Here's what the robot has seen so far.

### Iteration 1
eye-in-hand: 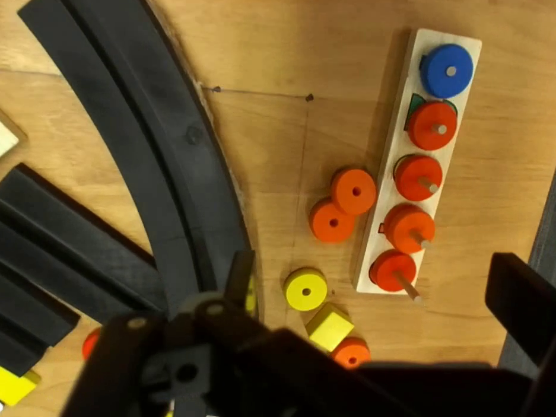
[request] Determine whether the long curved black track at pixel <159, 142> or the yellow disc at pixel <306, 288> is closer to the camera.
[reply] the long curved black track

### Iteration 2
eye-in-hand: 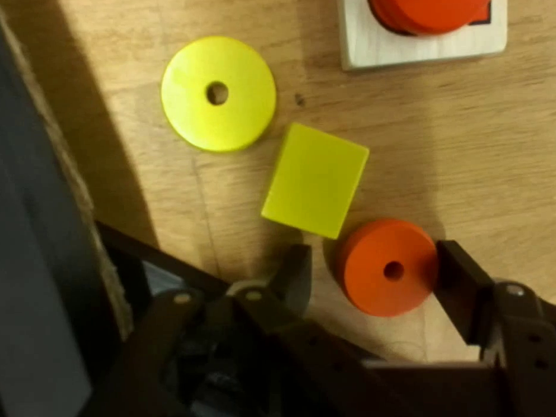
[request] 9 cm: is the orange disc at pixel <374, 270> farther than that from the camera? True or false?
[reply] true

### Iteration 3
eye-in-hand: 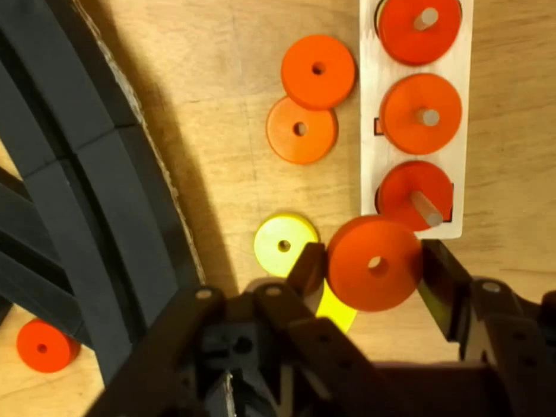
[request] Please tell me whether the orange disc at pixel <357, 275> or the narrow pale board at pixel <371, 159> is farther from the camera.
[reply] the narrow pale board
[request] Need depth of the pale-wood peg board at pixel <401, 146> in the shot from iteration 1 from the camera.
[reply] 33.3 cm

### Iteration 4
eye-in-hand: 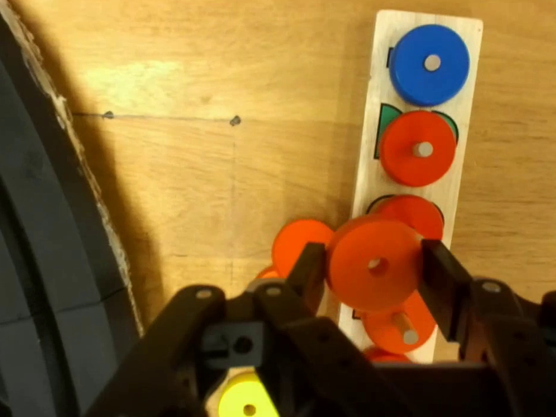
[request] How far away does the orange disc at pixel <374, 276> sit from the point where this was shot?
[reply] 15.7 cm
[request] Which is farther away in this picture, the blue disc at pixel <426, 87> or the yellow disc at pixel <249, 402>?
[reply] the yellow disc
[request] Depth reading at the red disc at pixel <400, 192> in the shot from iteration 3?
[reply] 21.8 cm

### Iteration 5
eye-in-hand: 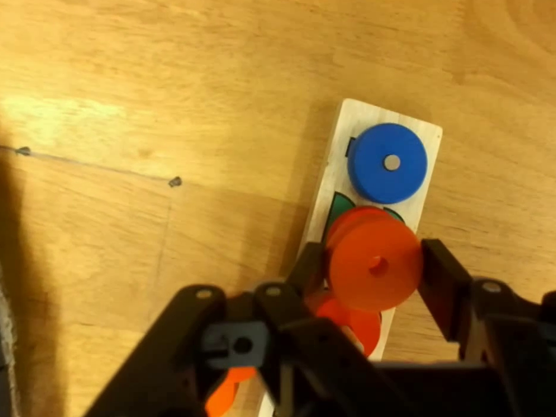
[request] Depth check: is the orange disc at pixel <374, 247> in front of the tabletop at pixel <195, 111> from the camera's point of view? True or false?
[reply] true

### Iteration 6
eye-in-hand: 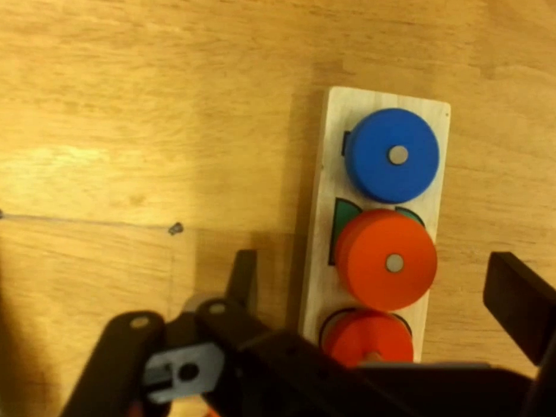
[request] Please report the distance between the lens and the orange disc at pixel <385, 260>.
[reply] 15.2 cm
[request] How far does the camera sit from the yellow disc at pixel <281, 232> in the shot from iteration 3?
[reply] 24.3 cm
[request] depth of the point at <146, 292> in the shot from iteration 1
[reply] 34.4 cm
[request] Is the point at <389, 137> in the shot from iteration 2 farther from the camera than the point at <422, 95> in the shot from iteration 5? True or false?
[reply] false
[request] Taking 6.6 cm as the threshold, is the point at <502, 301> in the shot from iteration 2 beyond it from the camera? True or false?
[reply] true
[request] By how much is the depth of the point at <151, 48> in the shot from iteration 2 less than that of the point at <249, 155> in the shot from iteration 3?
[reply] 10.1 cm
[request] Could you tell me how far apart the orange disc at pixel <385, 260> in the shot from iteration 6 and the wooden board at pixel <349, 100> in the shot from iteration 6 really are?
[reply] 6.2 cm
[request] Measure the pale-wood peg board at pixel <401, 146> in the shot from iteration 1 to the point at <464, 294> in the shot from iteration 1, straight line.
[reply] 16.9 cm
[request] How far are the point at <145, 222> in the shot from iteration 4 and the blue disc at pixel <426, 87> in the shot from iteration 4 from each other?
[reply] 16.3 cm
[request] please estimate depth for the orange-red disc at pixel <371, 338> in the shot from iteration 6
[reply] 16.1 cm
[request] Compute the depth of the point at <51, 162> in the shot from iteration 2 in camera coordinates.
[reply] 11.2 cm
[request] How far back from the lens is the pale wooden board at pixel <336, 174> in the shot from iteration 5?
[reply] 20.8 cm
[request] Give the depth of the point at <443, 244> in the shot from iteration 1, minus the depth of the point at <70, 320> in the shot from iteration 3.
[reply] 11.4 cm
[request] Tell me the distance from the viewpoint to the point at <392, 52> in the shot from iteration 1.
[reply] 32.1 cm
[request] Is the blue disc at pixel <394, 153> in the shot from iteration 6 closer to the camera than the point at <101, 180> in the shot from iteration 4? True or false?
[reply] true
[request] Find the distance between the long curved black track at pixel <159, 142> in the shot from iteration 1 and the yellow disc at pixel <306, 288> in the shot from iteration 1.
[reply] 17.4 cm
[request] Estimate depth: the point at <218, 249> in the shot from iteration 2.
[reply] 16.0 cm
